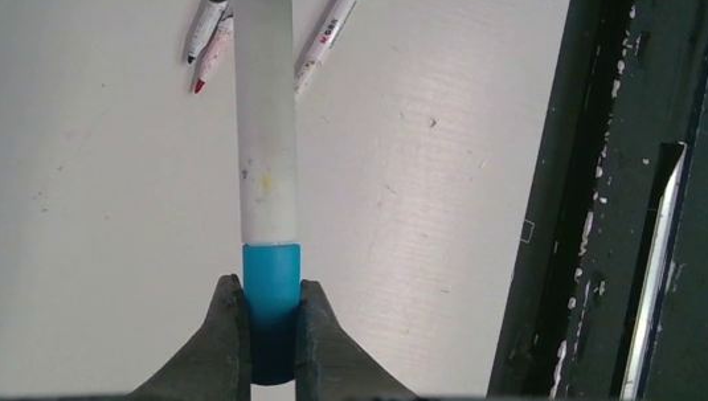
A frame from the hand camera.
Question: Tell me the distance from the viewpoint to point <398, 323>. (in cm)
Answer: 32.3 cm

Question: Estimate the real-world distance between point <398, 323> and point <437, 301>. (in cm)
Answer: 2.6 cm

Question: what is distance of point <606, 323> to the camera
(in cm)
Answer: 36.4 cm

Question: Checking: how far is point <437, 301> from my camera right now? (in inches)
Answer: 13.0 in

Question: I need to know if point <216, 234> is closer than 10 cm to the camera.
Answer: no

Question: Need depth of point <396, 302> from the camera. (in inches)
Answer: 12.7 in

